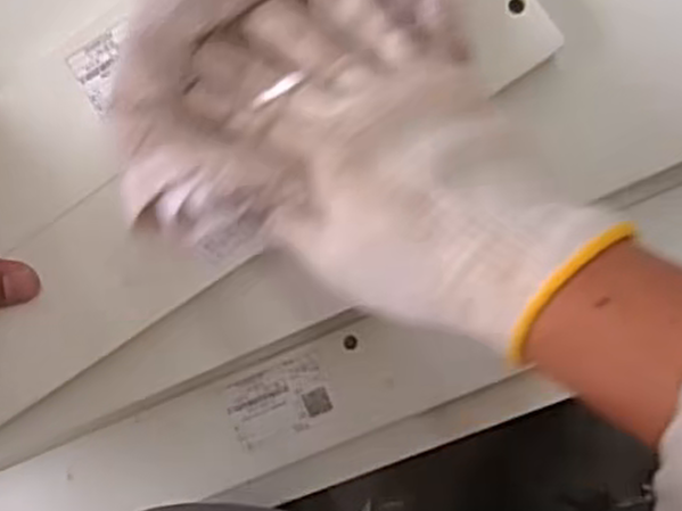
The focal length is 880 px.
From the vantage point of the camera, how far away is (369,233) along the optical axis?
36.6cm

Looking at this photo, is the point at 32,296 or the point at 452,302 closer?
the point at 452,302

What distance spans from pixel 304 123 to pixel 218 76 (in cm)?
5.1

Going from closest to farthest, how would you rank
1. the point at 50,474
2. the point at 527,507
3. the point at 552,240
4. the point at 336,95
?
1. the point at 552,240
2. the point at 336,95
3. the point at 50,474
4. the point at 527,507

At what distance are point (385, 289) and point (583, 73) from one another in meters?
0.172

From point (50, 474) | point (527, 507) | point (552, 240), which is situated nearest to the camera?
point (552, 240)

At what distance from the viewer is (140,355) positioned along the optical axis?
443mm

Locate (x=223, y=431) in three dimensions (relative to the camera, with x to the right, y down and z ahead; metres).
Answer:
(-0.066, 0.098, 0.484)

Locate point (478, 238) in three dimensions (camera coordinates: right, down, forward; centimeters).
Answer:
(4.8, -0.6, 35.8)

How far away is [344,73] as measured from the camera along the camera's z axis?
0.412 metres

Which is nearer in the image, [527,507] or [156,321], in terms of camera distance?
[156,321]

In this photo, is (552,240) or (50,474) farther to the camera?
(50,474)

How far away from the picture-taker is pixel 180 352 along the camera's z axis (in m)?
0.449

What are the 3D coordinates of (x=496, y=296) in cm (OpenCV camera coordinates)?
(5.4, 1.6, 35.3)

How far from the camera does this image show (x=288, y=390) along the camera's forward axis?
19.11 inches

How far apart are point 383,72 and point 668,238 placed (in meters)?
0.186

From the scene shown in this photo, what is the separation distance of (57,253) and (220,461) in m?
0.155

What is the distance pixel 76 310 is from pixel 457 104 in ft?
0.649

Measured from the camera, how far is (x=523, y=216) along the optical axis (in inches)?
14.22

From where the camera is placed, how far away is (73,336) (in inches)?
16.69

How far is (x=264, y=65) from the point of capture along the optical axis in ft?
1.360

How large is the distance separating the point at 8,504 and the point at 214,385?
0.140 meters

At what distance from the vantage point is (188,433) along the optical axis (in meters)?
0.483
